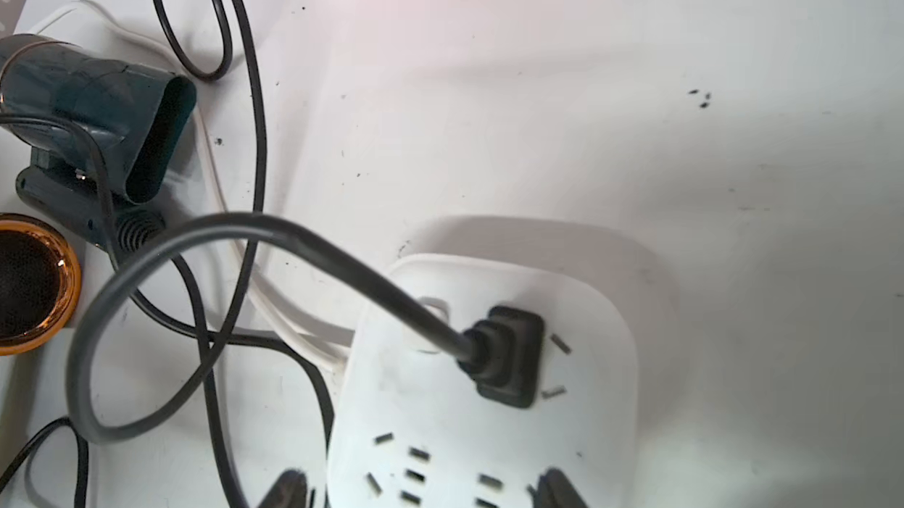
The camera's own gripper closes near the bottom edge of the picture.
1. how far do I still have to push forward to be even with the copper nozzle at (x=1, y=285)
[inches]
6.8 in
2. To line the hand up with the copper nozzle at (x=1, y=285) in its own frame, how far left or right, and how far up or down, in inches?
left: 9.7 in, then down: 2.9 in
